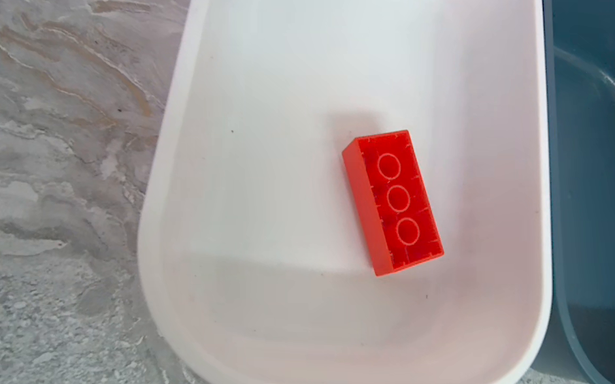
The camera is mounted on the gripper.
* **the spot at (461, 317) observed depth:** 22 centimetres
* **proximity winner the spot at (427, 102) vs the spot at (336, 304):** The spot at (336, 304)
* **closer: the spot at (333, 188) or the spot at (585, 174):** The spot at (333, 188)
